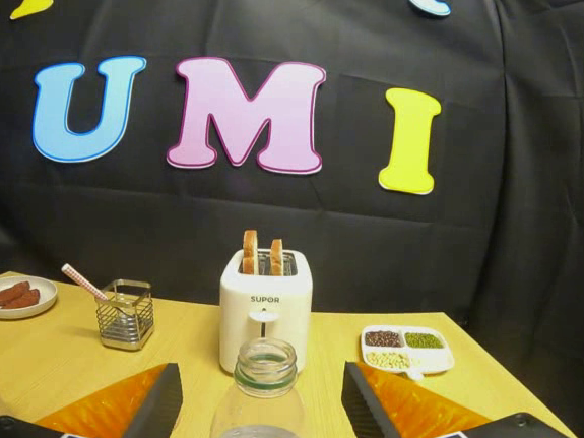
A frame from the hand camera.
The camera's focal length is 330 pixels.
[request] Check: pixel [337, 150] nearer than 1800 mm to camera? Answer in JSON.
[reply] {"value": true}
[request] At what distance from the camera does pixel [513, 368] appear in millimeters? Answer in JSON.
[reply] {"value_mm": 731}
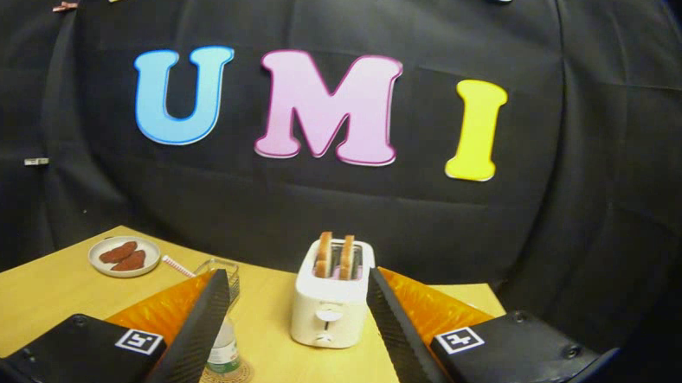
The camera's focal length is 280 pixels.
[request] Check: pixel [302, 321] nearer than 200 mm to camera? Answer in JSON.
[reply] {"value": false}
[request] At what distance from the camera does pixel [434, 60] appear in millimeters? Answer in JSON.
[reply] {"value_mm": 643}
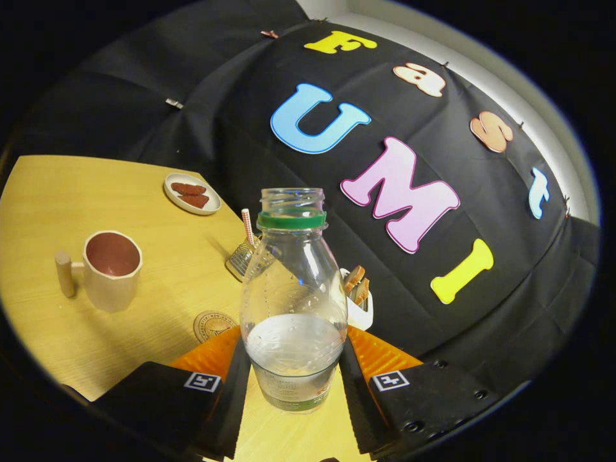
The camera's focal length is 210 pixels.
[request] Check: pixel [158, 319] nearer than 110 mm to camera? Answer in JSON.
[reply] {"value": false}
[request] At what distance from the camera does pixel [233, 146] appear in millimeters? Answer in JSON.
[reply] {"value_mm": 750}
